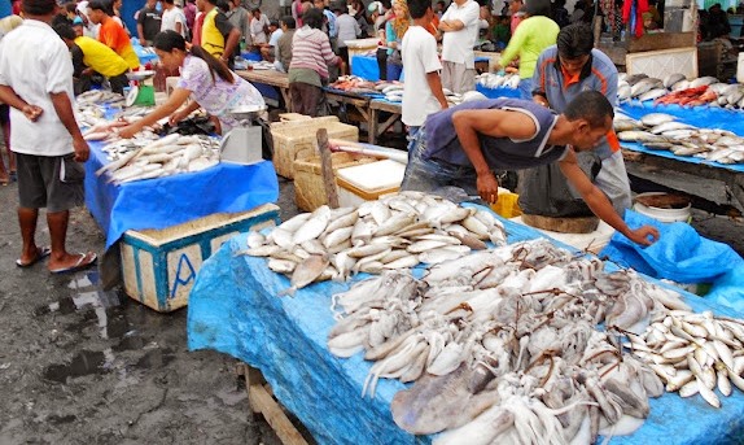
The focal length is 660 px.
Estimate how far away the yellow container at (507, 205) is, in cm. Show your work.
Endpoints: (496, 200), (521, 213)
Real size ≈ 23.4 cm
Size in pixels = sqrt((521 - 496)^2 + (213 - 200)^2) = 28 px
Depth = focal length * real size / size in pixels = 660 * 23.4 / 28 = 551.6 cm
